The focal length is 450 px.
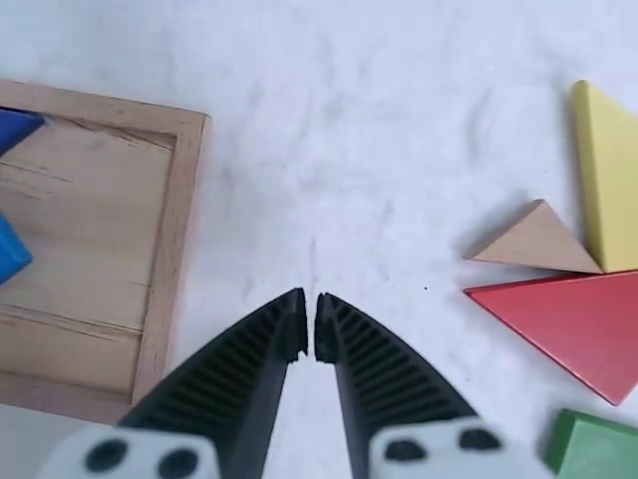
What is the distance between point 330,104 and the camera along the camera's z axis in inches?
6.58

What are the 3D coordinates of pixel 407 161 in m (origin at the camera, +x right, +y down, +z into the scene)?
(0.034, -0.026, 0.167)

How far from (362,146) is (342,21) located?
45 millimetres

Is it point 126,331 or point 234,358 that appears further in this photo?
point 126,331

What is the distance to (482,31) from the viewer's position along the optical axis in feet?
0.53

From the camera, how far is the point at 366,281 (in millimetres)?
170

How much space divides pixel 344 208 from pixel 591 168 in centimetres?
8.7

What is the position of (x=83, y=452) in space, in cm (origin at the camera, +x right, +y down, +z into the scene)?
(-3.7, 3.5, 7.3)

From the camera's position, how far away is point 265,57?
0.549ft

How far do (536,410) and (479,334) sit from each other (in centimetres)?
3.6

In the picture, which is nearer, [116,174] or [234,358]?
[234,358]

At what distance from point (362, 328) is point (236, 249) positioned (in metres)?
0.07

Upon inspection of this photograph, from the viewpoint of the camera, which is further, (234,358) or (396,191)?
(396,191)

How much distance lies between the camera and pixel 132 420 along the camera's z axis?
8.2 cm

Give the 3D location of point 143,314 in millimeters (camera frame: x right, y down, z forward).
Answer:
(-65, 31, 174)

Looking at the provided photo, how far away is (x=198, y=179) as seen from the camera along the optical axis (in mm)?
170

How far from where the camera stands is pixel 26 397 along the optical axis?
17.4 cm

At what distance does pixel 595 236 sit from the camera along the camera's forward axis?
160mm

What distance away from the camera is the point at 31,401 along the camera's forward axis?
17.4 centimetres

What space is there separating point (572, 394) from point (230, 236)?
14.1 cm

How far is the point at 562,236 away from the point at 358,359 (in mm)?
97
